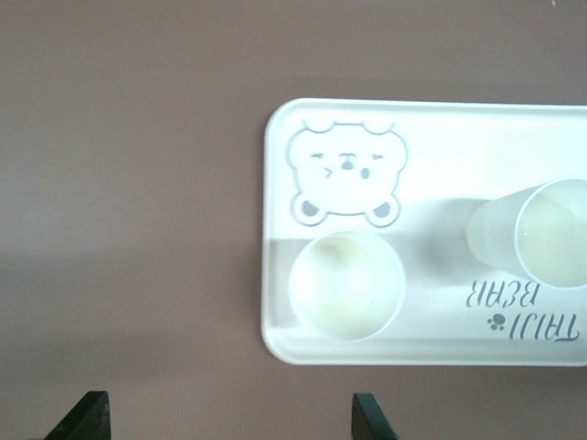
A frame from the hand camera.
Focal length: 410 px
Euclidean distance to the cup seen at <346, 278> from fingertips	21.5 cm
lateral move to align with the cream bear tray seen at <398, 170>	13.1 cm right
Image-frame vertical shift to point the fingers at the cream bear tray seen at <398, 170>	up
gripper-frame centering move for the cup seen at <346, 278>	8.7 cm right, then 2.9 cm up
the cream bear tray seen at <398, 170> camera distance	35.1 cm
